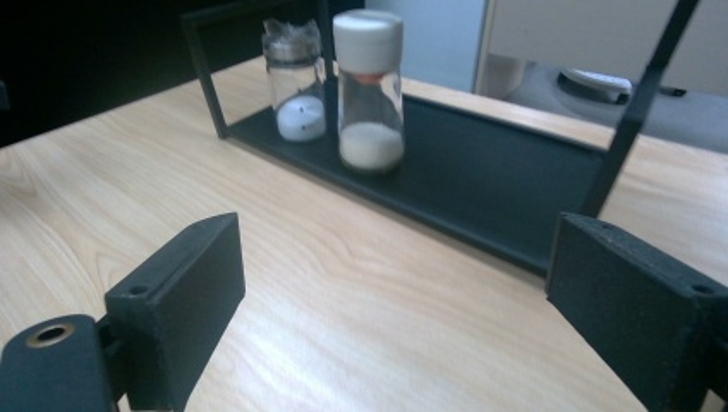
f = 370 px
From the lens, the point at column 249, row 131 is about forty-four centimetres away.
The distance between the camera and the point at column 565, row 81 comes out to two hundred fifteen centimetres.
The point at column 565, row 179 is at a depth of thirty-six centimetres.
A string stretched from the point at column 249, row 131 to the point at column 59, row 205 would measure twenty centimetres.
